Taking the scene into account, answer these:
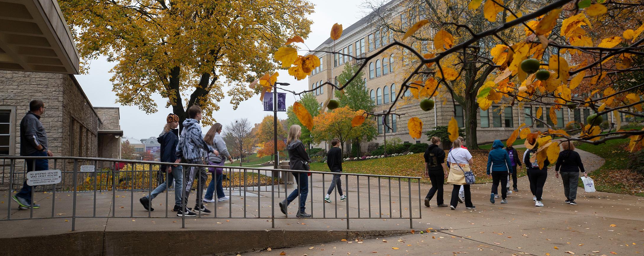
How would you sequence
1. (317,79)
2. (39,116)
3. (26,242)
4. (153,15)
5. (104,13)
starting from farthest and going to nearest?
(317,79), (153,15), (104,13), (39,116), (26,242)

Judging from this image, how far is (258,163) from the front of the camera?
3003 inches

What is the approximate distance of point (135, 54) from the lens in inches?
691

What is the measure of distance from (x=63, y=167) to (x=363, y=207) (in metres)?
5.87

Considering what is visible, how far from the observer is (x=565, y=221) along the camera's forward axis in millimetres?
7925

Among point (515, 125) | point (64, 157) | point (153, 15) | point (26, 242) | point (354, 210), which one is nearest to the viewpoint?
point (26, 242)

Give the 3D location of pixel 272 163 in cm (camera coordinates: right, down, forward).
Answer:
(-642, 461, 5489)

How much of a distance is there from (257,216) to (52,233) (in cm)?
292

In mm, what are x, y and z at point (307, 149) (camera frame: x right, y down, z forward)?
(-2032, 3043, 60401)

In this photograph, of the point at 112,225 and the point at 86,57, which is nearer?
the point at 112,225

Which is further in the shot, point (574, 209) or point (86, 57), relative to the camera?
point (86, 57)

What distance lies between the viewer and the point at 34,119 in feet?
23.2

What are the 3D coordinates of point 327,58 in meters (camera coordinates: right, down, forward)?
(0.84, -10.43, 63.41)

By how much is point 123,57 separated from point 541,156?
19262mm

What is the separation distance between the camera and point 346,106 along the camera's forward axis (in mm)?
42038

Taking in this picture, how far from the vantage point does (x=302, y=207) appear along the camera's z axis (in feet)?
23.5

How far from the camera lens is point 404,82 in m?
1.60

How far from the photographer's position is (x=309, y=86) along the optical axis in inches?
2765

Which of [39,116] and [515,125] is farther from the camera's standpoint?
[515,125]

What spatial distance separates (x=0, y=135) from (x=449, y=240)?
42.0ft

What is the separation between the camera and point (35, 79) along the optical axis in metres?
12.7

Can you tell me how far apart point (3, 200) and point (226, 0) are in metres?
11.4

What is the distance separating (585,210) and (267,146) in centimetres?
6633
